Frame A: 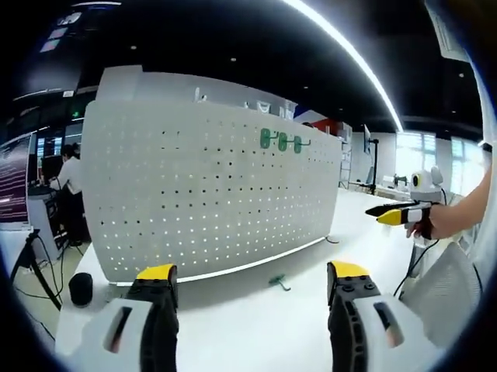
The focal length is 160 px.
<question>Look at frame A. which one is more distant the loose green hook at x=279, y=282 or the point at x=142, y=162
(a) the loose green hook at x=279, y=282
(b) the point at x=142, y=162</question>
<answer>(a)</answer>
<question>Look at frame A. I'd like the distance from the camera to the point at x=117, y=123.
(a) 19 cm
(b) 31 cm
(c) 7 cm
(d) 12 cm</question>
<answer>(a)</answer>
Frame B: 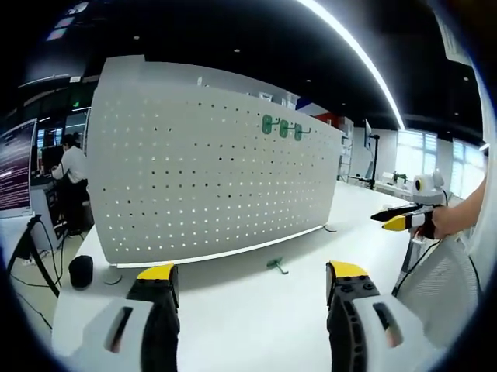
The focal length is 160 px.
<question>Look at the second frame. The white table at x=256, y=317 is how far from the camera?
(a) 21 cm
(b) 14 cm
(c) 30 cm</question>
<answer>(a)</answer>
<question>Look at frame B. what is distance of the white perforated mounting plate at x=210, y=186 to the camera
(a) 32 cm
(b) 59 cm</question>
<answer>(a)</answer>
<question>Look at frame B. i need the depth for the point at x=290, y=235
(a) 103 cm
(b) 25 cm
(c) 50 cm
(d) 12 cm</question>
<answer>(c)</answer>
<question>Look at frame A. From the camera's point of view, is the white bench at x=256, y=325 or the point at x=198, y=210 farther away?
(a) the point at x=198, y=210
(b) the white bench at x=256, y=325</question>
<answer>(a)</answer>
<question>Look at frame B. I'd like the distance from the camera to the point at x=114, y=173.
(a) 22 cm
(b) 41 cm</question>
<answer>(a)</answer>
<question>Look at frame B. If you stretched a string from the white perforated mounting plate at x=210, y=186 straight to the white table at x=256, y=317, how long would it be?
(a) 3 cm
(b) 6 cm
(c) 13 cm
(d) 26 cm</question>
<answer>(d)</answer>
